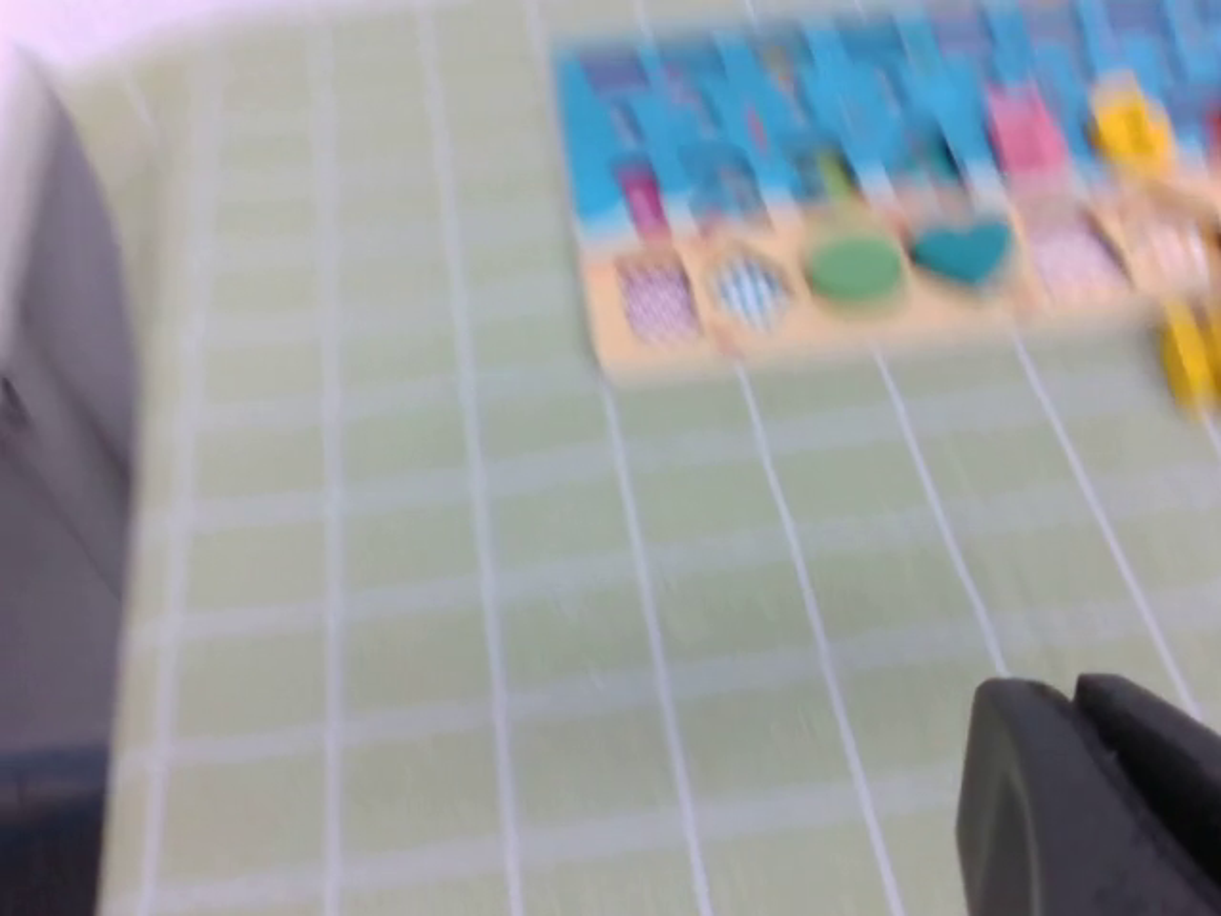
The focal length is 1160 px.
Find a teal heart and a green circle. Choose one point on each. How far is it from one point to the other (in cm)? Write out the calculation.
Teal heart: at (964, 256), depth ~ 40.7 cm
Green circle: at (859, 268), depth ~ 40.8 cm
Offset across the image ~ 3.6 cm
Depth offset = 40.8 - 40.7 = 0.1 cm
Straight-line distance = sqrt(offset across the image**2 + depth offset**2) = sqrt(3.6**2 + 0.1**2) = 3.6 cm
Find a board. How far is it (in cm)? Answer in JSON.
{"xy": [783, 182], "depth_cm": 44.3}
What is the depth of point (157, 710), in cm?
33.0
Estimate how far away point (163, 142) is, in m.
0.486
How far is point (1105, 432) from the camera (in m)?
0.373
